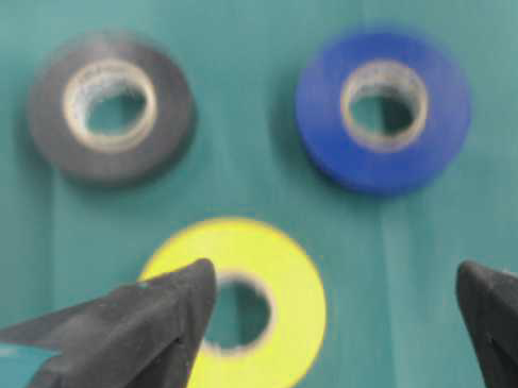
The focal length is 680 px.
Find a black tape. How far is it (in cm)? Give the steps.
Pixel: (88, 164)
Edges: (50, 60), (170, 161)
Size in the image = sqrt((170 - 50)^2 + (161 - 60)^2) = 157 px
Real size ≈ 6.8 cm
Distance = focal length * real size / size in the image = 680 * 6.8 / 157 = 29.5 cm
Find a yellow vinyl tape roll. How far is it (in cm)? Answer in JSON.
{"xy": [241, 377], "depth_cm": 26.3}
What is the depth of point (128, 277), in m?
0.288
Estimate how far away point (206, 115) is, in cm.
30.5
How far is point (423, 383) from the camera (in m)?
0.285
